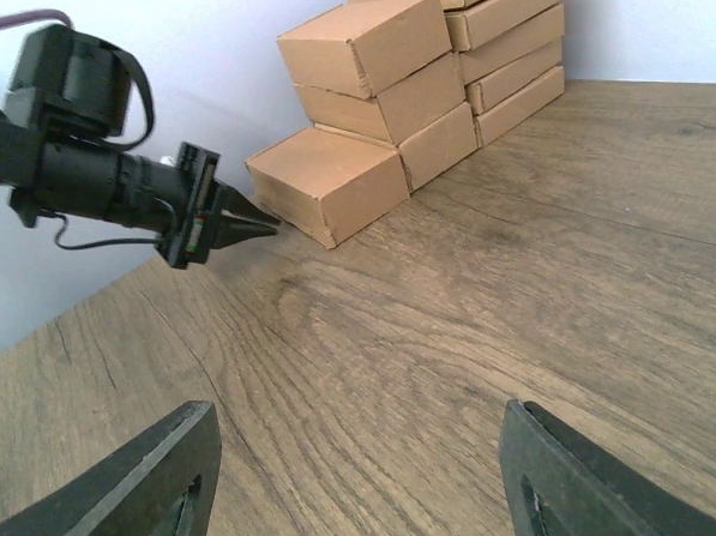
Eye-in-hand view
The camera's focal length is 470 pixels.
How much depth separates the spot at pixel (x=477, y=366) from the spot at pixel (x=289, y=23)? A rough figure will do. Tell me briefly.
0.32 m more distance.
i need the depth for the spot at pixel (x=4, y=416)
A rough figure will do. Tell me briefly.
Somewhere near 0.40 m.
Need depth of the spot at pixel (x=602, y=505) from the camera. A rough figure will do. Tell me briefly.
About 0.06 m.
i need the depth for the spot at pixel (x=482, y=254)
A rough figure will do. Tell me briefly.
Depth: 0.36 m.
